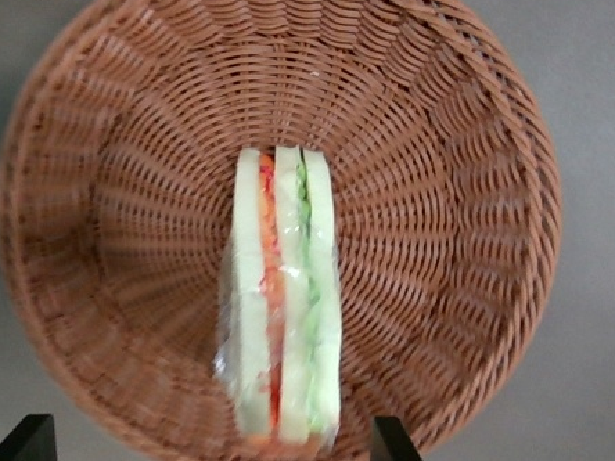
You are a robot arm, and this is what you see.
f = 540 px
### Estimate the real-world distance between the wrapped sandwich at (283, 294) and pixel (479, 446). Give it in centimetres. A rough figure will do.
~21 centimetres.

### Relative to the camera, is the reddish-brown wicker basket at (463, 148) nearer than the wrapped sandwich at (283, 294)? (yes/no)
No.

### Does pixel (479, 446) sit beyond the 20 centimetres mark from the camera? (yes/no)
Yes.

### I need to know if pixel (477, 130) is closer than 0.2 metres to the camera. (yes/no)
No.

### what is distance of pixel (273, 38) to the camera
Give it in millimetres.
~297 millimetres.

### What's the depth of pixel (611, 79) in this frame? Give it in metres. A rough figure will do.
~0.32 metres.

